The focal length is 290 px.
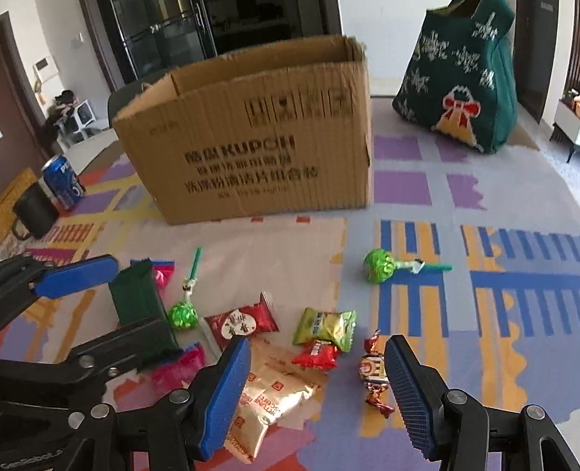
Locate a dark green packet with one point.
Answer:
(139, 310)

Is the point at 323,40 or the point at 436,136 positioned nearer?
the point at 323,40

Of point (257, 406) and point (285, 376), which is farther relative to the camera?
point (285, 376)

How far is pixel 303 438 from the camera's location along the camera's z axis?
151 mm

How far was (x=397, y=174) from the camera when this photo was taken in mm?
309

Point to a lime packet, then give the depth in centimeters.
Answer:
[325,327], 18.9 centimeters

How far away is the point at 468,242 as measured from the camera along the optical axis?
0.227 m

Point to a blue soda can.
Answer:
(63, 182)

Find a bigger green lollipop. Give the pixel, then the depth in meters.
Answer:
(381, 265), 0.206 meters

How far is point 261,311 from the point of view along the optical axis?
20.4 centimetres

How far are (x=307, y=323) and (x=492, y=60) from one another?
0.366 metres

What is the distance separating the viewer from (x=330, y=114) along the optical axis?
20.4 cm

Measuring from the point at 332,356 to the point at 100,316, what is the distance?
0.251m

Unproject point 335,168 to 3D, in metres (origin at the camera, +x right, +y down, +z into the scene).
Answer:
(0.039, -0.059, 0.243)

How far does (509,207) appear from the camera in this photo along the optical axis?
24.4cm

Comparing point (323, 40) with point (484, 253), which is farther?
point (323, 40)

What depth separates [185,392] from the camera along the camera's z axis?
0.075 m

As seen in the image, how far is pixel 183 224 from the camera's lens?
32.2 cm

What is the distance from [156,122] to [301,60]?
7.11 inches

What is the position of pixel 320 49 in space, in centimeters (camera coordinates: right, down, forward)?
(2.9, -21.6, 27.9)

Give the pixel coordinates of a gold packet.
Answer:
(272, 404)

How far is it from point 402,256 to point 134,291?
23.3cm

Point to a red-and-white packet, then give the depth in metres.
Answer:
[241, 322], 0.200 metres
